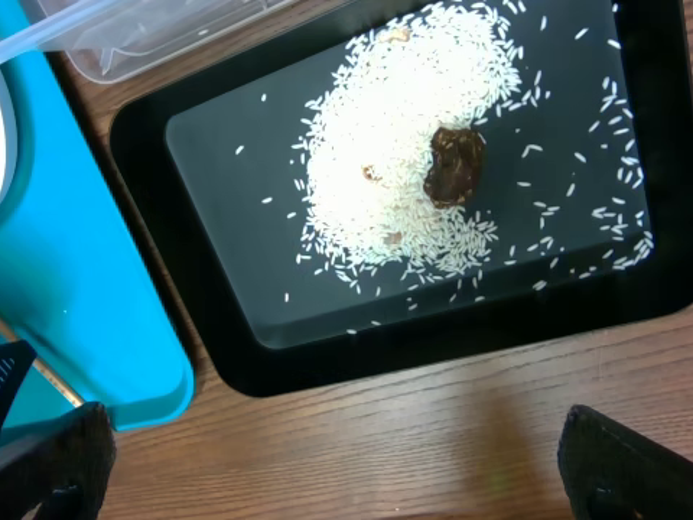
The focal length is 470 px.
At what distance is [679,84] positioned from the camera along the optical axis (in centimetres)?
21.4

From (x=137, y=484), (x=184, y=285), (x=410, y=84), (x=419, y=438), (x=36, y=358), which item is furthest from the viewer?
(x=137, y=484)

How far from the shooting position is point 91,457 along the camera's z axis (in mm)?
87

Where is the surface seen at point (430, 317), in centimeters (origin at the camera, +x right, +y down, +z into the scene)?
(5.2, 3.6, 29.4)

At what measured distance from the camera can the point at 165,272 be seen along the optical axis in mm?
314

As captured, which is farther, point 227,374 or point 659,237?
point 227,374

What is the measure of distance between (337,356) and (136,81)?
20.9cm

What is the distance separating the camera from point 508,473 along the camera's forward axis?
12.77 inches

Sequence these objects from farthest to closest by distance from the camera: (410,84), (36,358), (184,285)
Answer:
(36,358) → (184,285) → (410,84)

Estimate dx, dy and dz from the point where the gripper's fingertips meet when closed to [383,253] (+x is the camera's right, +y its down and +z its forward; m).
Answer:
(0.025, -0.038, 0.189)

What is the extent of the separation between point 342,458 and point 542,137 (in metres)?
0.255

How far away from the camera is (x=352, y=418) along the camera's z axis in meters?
0.331

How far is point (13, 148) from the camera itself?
0.295m

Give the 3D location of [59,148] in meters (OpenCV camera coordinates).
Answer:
(-0.186, -0.073, 0.296)

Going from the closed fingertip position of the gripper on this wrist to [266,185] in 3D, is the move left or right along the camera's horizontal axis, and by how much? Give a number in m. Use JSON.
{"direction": "left", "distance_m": 0.046}

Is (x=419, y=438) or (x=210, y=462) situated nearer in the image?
(x=419, y=438)

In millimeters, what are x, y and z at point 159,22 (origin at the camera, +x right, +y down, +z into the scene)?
(-103, -131, 254)

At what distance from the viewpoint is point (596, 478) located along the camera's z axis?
8.4 centimetres

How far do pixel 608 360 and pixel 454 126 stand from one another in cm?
16.8

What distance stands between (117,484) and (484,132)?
40.9cm

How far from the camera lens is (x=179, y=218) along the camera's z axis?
29.1 cm

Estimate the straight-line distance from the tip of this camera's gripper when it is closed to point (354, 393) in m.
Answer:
0.236

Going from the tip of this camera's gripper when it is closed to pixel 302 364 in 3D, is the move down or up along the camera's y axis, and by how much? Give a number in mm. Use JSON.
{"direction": "down", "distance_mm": 35}

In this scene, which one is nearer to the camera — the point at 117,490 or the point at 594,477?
the point at 594,477

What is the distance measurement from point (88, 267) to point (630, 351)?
0.356m

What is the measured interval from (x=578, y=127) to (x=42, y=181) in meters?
0.330

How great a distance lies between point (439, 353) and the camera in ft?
0.932
